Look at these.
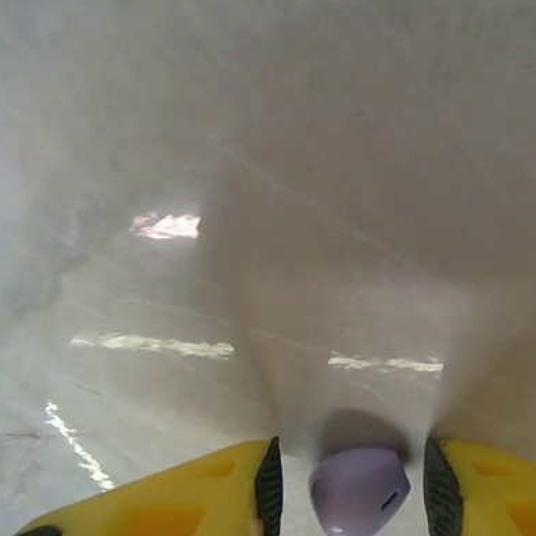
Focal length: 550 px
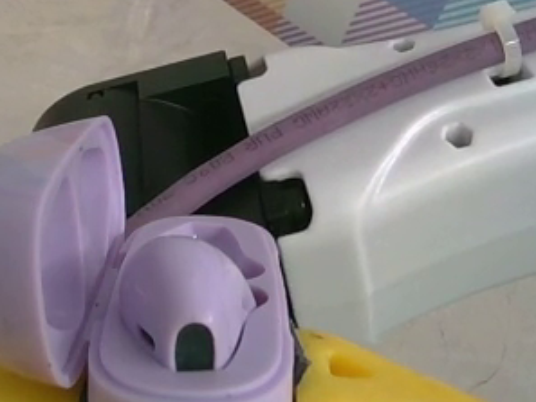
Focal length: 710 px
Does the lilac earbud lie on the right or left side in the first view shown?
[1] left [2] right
[2]
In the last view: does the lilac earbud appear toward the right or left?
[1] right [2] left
[2]
